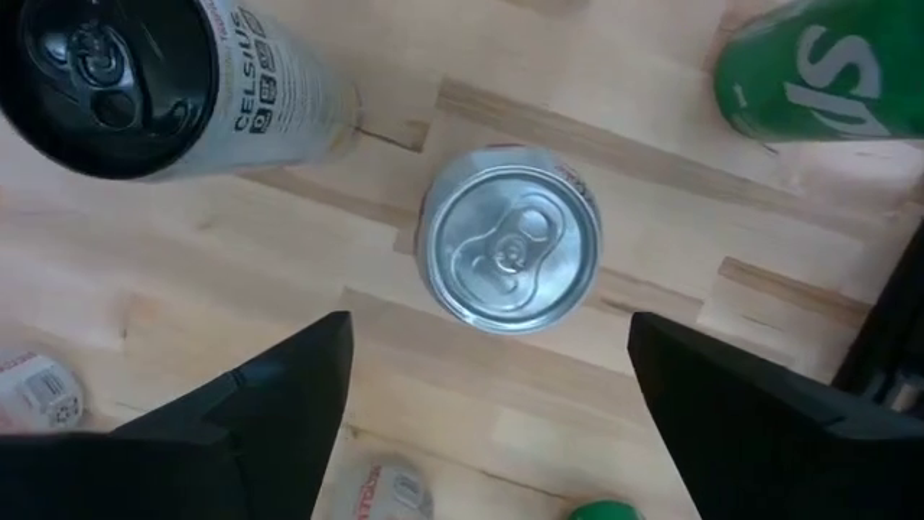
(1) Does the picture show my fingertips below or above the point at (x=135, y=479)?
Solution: Above.
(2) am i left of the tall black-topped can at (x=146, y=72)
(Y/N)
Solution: N.
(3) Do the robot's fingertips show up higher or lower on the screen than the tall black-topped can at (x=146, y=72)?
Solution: Lower.
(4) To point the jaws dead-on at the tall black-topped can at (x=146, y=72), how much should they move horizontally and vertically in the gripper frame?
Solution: Left 0.083 metres, then up 0.057 metres.
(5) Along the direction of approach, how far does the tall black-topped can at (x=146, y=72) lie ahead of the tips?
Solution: 0.019 metres.
